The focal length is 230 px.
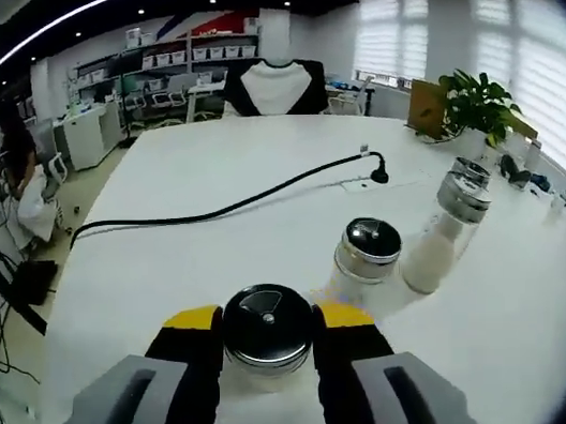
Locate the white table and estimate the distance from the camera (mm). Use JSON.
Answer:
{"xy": [241, 167], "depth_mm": 425}

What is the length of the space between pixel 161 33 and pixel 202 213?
201.08 inches

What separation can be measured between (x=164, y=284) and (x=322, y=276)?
16.2 centimetres

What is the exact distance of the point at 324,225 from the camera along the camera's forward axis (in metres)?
0.293

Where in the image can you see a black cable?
[220,210]

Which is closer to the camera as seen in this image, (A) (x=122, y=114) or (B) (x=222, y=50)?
(A) (x=122, y=114)

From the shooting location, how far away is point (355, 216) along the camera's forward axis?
312 millimetres

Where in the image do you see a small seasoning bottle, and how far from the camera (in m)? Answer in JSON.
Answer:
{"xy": [265, 330], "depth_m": 0.096}

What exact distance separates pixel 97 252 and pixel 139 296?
0.110 meters

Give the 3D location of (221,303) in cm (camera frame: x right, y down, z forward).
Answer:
(-5.6, 8.4, 18.9)

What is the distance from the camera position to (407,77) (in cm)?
235.9

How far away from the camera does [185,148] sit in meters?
0.514

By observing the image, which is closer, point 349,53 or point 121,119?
point 121,119

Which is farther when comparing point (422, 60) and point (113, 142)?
point (113, 142)

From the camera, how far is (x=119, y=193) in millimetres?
333

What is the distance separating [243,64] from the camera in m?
0.877

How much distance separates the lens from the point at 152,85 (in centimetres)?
345.4

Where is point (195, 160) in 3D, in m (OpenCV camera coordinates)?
(-0.188, -0.112, 0.453)

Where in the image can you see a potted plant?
(477,103)

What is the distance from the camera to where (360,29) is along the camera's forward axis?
9.175ft

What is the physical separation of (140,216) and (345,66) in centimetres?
445.9
